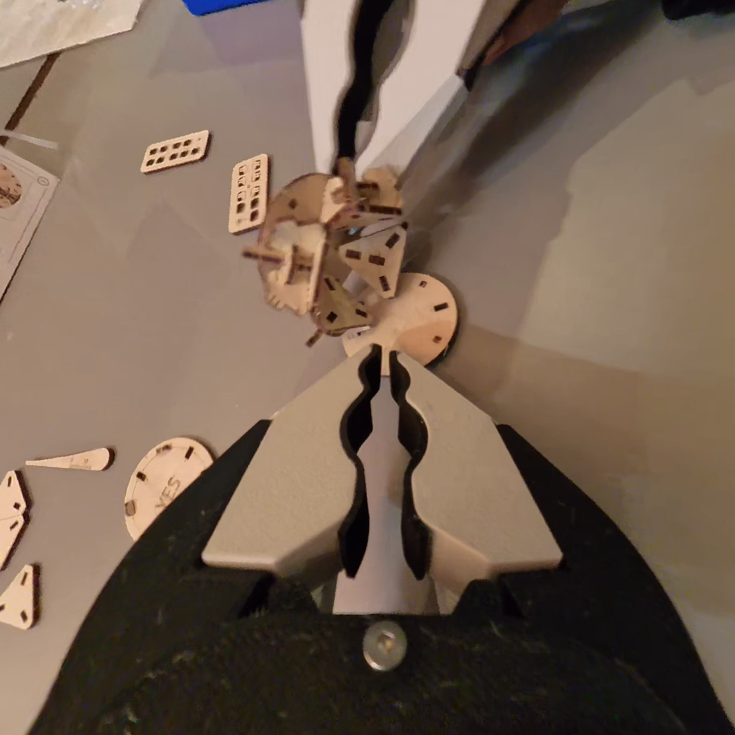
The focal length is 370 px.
Input: the depth at pixel column 437, row 672, in m? A rough figure will do. Digits only.
Output: 0.04
Input: the depth at pixel column 560, row 53, in m? A rough figure will do. Digits only.
Output: 0.20
Input: the depth at pixel column 445, row 303, in m? A rough figure will do. Digits only.
Output: 0.16
Input: the depth at pixel column 255, row 126, in m? A rough figure will do. Digits only.
Output: 0.26
Input: the depth at pixel column 124, row 378, in m? A rough figure will do. Digits only.
Output: 0.22
